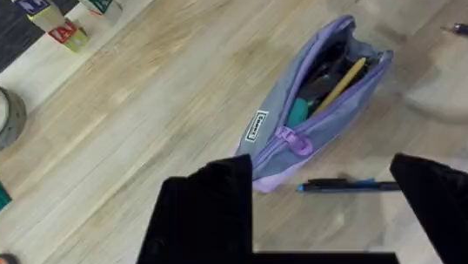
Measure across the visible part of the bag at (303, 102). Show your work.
Physical span ≈ 8.7 cm
Edge pixels: (278, 81), (339, 132)
Span in pixels = √((339 - 278)² + (132 - 81)²) = 80 px
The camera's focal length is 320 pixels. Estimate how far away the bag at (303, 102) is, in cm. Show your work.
Depth = focal length · physical span / span in pixels = 320 · 8.7 / 80 = 34.8 cm
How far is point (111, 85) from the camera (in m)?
0.460
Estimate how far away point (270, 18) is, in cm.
45.7
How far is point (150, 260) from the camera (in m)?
0.103
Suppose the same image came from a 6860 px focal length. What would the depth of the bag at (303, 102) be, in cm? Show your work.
Depth = focal length · physical span / span in pixels = 6860 · 8.7 / 80 = 746.0 cm
